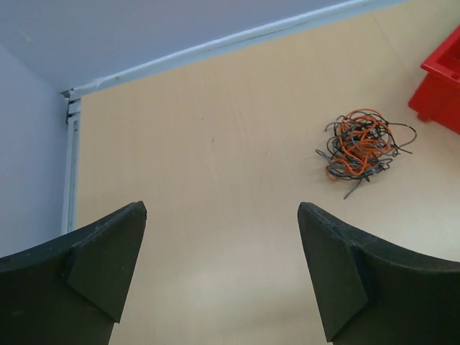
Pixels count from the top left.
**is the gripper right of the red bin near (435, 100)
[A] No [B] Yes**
A

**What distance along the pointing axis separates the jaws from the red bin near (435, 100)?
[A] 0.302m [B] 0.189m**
B

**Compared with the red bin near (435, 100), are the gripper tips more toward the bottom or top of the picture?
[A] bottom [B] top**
A

